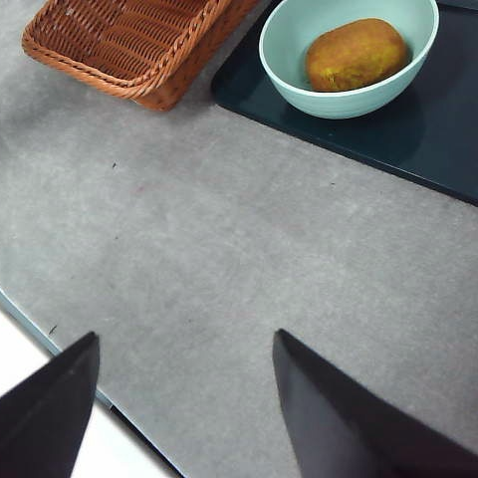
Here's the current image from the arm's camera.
Prompt: Swinging the camera right or left: which one points it more at the yellow-brown fruit seen at x=356, y=55?
Response: Right.

Prompt: Pulling the brown wicker basket seen at x=127, y=41 toward the side edge of the photo it's closest to: right or left?
Response: Left.

